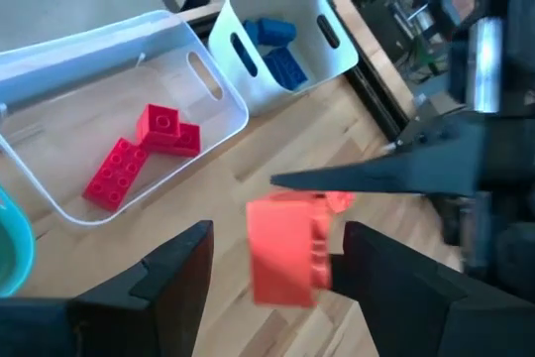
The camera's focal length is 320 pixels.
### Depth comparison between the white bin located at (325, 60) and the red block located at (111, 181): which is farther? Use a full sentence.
Between the white bin located at (325, 60) and the red block located at (111, 181), the object deeper in the scene is the white bin.

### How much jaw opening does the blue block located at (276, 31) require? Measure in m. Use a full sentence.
Measured across, the blue block located at (276, 31) comes to 0.034 m.

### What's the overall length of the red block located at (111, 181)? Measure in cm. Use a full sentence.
The length of the red block located at (111, 181) is about 6.4 cm.

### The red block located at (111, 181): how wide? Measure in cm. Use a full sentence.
Measured across, the red block located at (111, 181) comes to 2.9 cm.

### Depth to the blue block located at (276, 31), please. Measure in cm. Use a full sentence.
In this image, the depth of the blue block located at (276, 31) is roughly 45.9 cm.

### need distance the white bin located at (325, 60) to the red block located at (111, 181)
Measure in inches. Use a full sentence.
The real-world distance between the white bin located at (325, 60) and the red block located at (111, 181) is approximately 14.6 in.

